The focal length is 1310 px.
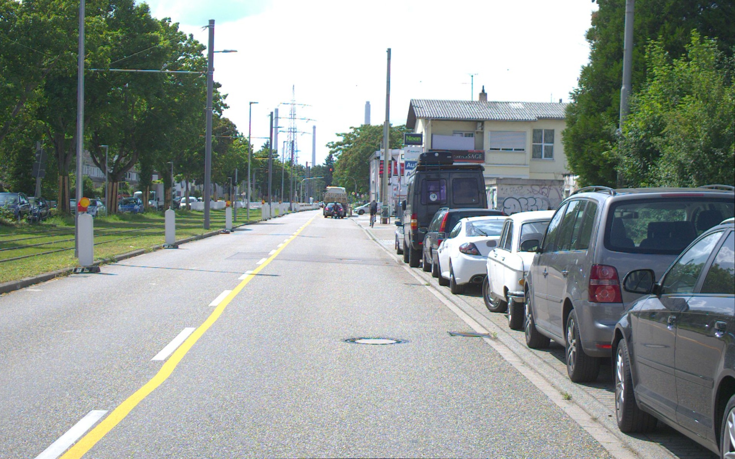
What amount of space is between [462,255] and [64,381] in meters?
11.7

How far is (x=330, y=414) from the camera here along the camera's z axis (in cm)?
960

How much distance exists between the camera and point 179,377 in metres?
11.5

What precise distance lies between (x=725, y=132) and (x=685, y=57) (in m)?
8.52

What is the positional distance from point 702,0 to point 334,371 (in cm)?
3044

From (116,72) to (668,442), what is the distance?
6918 cm

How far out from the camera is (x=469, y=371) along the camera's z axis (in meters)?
12.1

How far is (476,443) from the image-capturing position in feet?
27.9

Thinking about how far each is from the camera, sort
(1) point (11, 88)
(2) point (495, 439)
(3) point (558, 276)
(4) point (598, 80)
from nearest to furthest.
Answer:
1. (2) point (495, 439)
2. (3) point (558, 276)
3. (4) point (598, 80)
4. (1) point (11, 88)

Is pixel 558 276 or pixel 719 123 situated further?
pixel 719 123

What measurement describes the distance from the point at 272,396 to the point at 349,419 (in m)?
1.25

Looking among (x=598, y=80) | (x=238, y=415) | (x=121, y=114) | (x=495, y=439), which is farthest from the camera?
(x=121, y=114)

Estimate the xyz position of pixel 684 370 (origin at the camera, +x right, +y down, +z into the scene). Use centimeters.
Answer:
(171, 77, 702)

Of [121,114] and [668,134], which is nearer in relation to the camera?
[668,134]

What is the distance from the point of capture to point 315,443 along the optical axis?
8359 millimetres

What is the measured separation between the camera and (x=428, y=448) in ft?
27.4

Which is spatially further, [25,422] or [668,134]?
[668,134]

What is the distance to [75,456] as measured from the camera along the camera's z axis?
793 centimetres

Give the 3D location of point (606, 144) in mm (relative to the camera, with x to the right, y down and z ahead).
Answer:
(7195, -2399, 39168)

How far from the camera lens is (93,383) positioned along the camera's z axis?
36.7 feet

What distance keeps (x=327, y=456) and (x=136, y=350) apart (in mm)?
5721

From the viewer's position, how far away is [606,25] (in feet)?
137

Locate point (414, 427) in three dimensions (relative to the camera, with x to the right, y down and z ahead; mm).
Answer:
(341, 1400, 9121)
